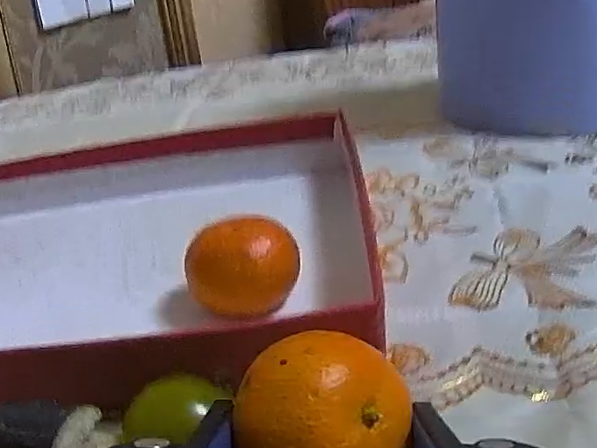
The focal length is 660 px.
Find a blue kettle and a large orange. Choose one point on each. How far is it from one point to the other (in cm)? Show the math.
Blue kettle: at (547, 18), depth ≈ 36.7 cm
Large orange: at (322, 410), depth ≈ 12.0 cm
Difference in the image plane ≈ 22.3 cm
Depth difference = 36.7 - 12.0 = 24.7 cm
Distance = √(difference in the image plane² + depth difference²) = √(22.3² + 24.7²) = 33.3 cm
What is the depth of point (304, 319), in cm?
19.5
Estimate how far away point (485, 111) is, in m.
0.41
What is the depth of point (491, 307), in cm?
24.3
